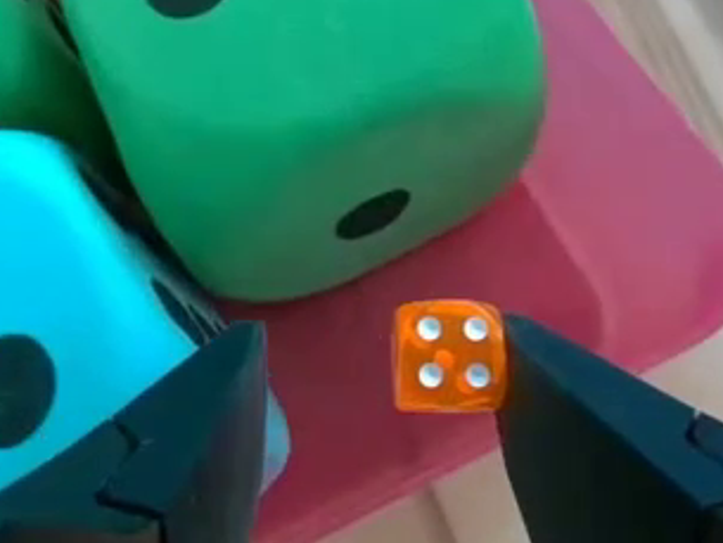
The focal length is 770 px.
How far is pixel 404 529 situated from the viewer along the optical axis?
18.3 cm

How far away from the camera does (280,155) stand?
0.425 feet

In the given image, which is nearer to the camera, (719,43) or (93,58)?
(93,58)

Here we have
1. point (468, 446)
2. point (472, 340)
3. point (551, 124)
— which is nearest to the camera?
point (472, 340)

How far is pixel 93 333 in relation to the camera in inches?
4.65

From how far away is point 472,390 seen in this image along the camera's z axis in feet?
0.34

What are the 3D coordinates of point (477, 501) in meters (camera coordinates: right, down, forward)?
(0.027, 0.053, 0.183)

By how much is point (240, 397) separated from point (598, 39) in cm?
16.9

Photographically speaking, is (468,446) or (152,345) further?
(468,446)

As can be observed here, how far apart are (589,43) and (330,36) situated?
10.9 cm

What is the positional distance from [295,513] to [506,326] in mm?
101

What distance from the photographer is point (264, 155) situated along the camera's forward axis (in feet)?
0.42

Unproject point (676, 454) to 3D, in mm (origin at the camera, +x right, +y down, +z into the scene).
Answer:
(27, 16, 69)

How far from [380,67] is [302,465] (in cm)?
10.3

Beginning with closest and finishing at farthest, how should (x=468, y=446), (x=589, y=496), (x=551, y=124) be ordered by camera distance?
(x=589, y=496) < (x=468, y=446) < (x=551, y=124)

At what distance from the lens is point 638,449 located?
0.07 metres

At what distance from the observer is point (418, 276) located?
200mm

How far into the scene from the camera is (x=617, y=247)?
0.20m

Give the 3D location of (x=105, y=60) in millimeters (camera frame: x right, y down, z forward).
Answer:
(-45, -37, 133)

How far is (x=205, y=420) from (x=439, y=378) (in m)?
0.04

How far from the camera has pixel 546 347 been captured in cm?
9.7

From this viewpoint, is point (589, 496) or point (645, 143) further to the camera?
point (645, 143)
